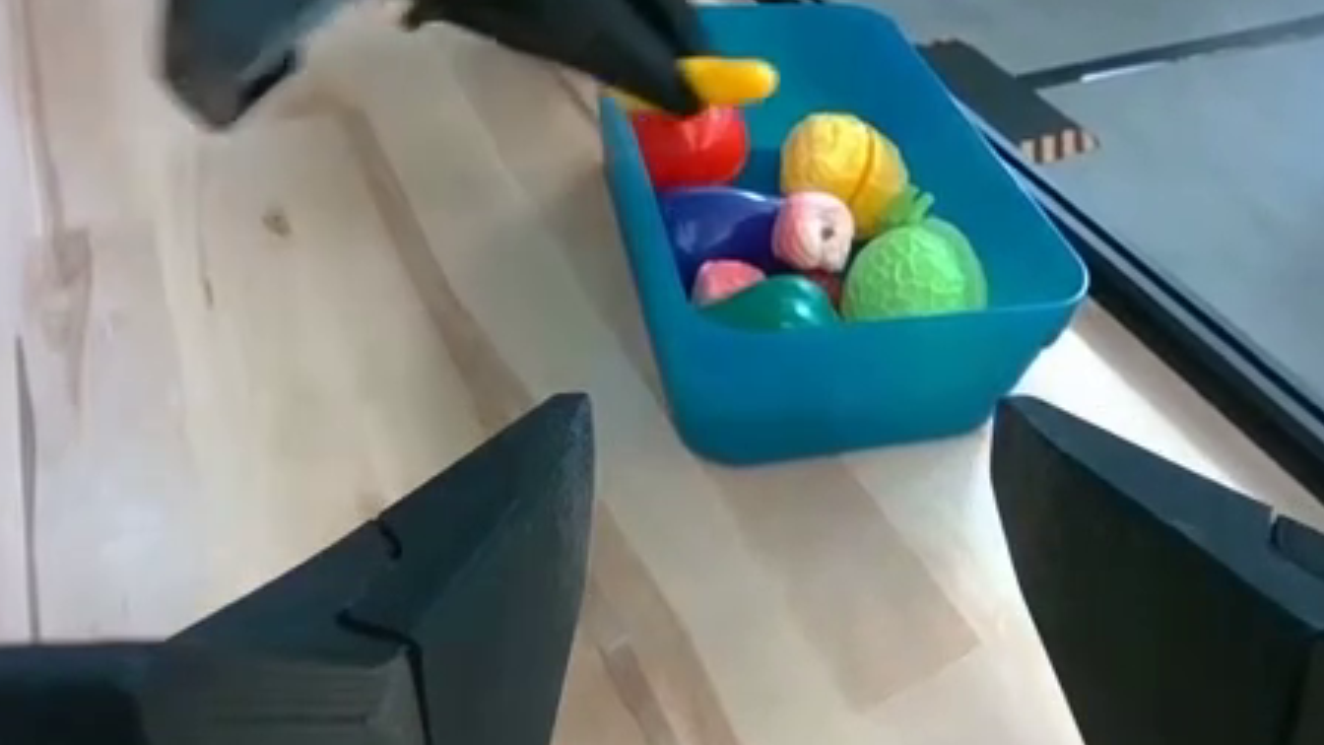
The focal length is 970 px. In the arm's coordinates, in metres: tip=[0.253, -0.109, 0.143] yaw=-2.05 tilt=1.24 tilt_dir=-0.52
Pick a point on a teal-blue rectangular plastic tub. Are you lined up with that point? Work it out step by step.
Teal-blue rectangular plastic tub: pixel (953, 347)
Where the gripper would land if it went straight down: below the picture
Gap right in the picture ~ 0.068 m
Gap up in the picture ~ 0.127 m
Picture right, in the arm's axes = (cos(yaw), sin(yaw)) = (cos(-2.05), sin(-2.05)) = (-0.461, -0.887)
Picture up, in the arm's axes = (-sin(yaw), cos(yaw)) = (0.887, -0.461)
Move = gap right * picture right + gap up * picture up = 0.068 * (-0.461, -0.887) + 0.127 * (0.887, -0.461) = (0.081, -0.119) m
Target = tip + move = (0.253, -0.109) + (0.081, -0.119) = (0.334, -0.228) m
Length of the move = sqrt(0.081**2 + (-0.119)**2) = 0.144 m
Lined up (within 0.02 m)? 0.144 >= 0.02, so no
